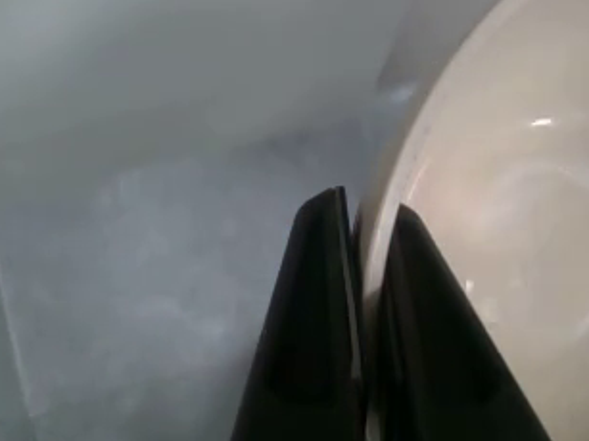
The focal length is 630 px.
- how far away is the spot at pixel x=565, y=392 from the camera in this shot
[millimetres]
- It's 166 millimetres away.
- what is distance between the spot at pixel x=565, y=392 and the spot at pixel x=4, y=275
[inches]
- About 27.0 inches apart.
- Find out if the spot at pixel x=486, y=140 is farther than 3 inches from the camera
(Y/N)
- Y
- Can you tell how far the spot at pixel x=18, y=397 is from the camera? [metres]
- The spot at pixel x=18, y=397 sits about 0.694 metres away.
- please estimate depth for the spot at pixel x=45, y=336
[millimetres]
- Estimated at 717 millimetres.
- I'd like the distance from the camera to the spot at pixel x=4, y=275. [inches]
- The camera is 28.4 inches from the spot at pixel x=4, y=275.
